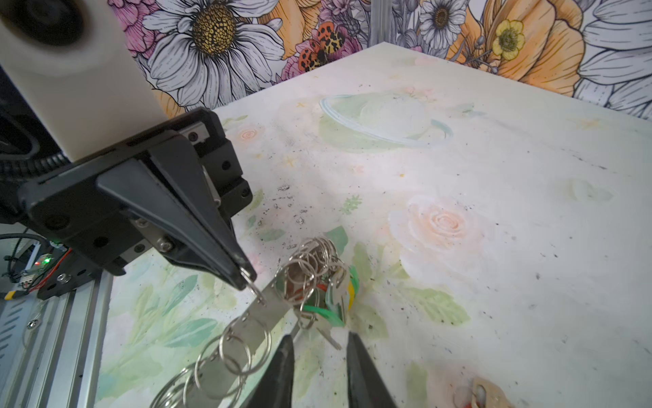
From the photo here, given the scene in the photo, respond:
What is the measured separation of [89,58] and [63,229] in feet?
0.237

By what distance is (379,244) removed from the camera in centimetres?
25.6

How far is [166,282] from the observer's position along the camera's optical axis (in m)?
0.263

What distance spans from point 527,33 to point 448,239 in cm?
43.1

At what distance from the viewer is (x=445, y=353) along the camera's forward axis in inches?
7.17

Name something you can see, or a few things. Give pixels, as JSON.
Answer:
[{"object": "keyring", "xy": [253, 288]}]

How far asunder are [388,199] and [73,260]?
0.422m

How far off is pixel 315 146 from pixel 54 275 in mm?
392

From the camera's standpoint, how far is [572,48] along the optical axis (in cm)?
39.1

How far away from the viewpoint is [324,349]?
7.68 inches

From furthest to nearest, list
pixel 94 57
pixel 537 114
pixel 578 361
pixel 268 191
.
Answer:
pixel 537 114
pixel 268 191
pixel 578 361
pixel 94 57

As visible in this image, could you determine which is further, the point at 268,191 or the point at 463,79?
the point at 463,79

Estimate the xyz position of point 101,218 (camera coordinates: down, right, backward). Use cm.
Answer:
(0.7, -11.5, -11.3)

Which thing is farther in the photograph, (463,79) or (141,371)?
(463,79)

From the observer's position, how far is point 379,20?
691 millimetres

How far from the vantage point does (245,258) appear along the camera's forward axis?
0.101m

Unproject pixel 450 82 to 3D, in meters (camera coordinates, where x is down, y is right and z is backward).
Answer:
(-0.223, 0.246, -0.471)

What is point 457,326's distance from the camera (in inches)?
7.62
